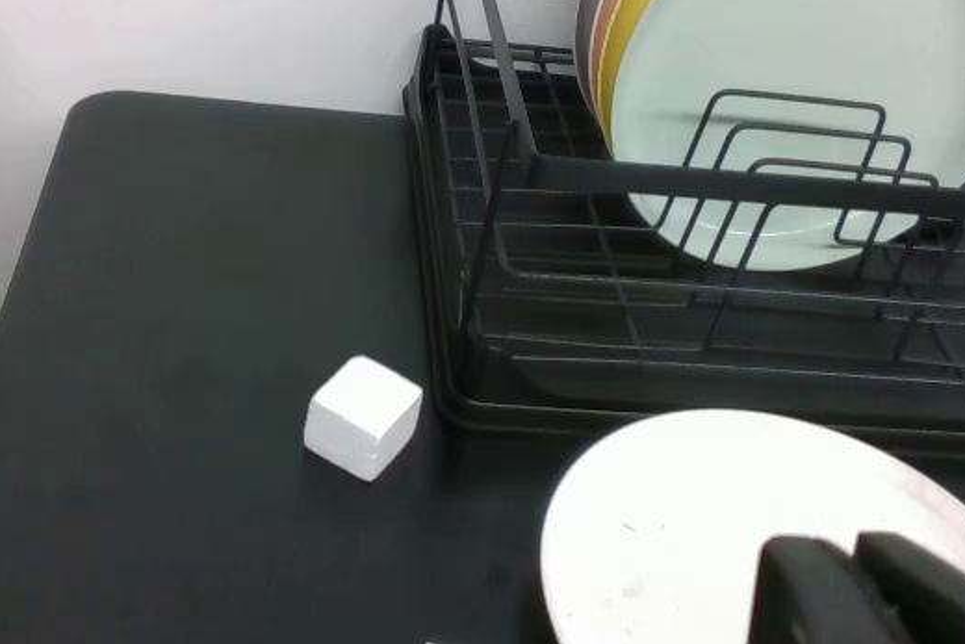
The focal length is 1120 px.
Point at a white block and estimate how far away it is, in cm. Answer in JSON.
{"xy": [364, 411], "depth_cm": 44.9}
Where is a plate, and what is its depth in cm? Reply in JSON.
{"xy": [661, 518], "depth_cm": 45.2}
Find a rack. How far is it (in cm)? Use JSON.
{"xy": [574, 323], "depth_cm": 54.0}
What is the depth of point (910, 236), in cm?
57.8
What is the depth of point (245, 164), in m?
0.639
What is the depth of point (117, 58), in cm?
69.4
